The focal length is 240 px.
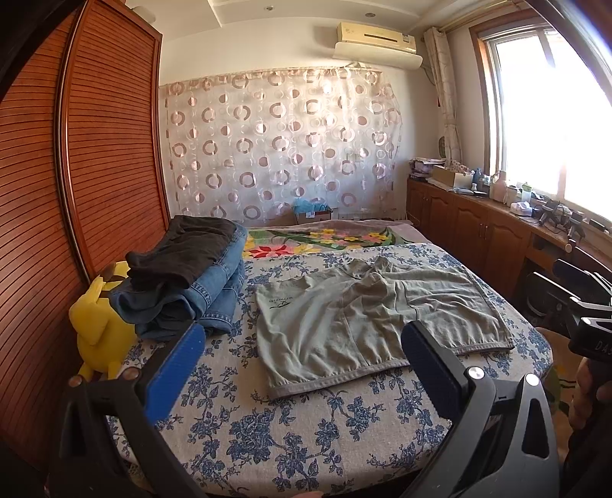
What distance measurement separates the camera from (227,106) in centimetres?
173.6

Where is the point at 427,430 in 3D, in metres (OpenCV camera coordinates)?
(0.128, 0.184, 0.169)

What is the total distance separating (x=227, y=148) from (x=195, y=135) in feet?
1.162

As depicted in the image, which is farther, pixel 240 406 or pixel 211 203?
pixel 211 203

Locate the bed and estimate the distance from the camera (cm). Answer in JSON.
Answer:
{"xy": [306, 429], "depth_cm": 19.2}

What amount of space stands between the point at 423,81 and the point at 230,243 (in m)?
2.640

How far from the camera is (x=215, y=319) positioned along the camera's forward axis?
30.7 centimetres

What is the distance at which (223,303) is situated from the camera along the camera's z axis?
1.111 ft

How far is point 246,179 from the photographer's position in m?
2.041

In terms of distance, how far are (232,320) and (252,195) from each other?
190.7 cm

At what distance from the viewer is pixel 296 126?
189.7 cm

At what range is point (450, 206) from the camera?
5.186 ft

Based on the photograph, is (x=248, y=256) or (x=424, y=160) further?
(x=424, y=160)

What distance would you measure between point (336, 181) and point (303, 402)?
2.120 m

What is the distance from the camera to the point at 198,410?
8.12 inches

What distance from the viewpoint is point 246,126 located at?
72.57 inches

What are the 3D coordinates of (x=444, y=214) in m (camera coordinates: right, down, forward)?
(1.157, -0.331, 1.679)

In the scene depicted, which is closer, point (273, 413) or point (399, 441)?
point (399, 441)
